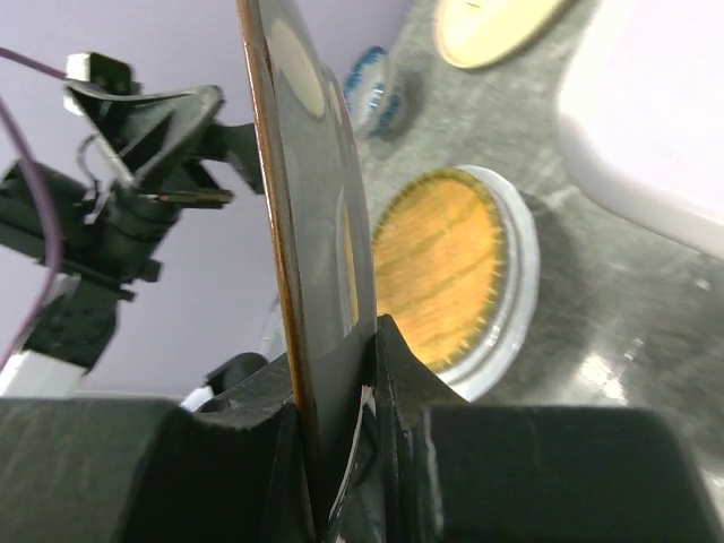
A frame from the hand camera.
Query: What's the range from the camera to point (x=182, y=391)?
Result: It's about 0.804 meters away.
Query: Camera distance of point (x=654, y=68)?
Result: Point (x=654, y=68) sits about 0.151 meters away.
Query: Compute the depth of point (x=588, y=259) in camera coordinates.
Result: Its depth is about 0.312 meters.
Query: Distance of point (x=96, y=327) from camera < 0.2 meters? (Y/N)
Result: N
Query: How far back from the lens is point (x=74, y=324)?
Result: I'd estimate 0.366 meters.
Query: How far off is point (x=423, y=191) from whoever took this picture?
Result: I'd say 0.407 meters.
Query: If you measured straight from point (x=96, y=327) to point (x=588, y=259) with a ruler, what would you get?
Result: Close to 0.397 meters.
